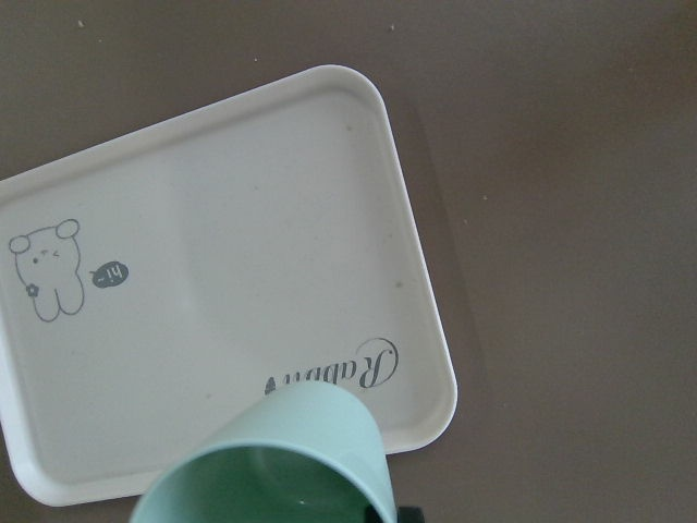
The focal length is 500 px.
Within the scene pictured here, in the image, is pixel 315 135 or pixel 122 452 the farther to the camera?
pixel 122 452

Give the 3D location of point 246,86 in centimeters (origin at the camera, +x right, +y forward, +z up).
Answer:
(-6.3, 30.8, 10.6)

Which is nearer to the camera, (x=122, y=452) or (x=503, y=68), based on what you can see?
(x=503, y=68)

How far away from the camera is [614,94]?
0.261m

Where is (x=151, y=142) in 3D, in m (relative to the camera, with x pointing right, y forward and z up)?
(-0.126, 0.319, 0.075)

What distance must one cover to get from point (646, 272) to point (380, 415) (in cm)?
16.3

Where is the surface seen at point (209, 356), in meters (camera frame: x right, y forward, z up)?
(-0.089, 0.318, -0.061)

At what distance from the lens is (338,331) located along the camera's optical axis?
0.298m

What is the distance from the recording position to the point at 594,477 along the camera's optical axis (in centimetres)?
27.0

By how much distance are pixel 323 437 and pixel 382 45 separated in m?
0.220

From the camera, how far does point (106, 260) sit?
33.3 centimetres

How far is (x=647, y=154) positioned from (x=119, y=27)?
1.067 ft

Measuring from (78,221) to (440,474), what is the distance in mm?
281

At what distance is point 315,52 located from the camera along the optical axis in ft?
0.976

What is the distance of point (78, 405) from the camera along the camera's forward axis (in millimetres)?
342

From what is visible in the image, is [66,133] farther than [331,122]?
Yes

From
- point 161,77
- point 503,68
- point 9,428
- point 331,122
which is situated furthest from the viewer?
point 9,428

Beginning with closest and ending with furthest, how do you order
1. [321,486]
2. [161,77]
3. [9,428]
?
[321,486], [161,77], [9,428]

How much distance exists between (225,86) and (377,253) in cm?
14.0

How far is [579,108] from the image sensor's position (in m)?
0.265

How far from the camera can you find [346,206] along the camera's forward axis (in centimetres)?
29.4

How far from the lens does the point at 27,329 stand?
349 millimetres

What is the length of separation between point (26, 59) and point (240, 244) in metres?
0.203
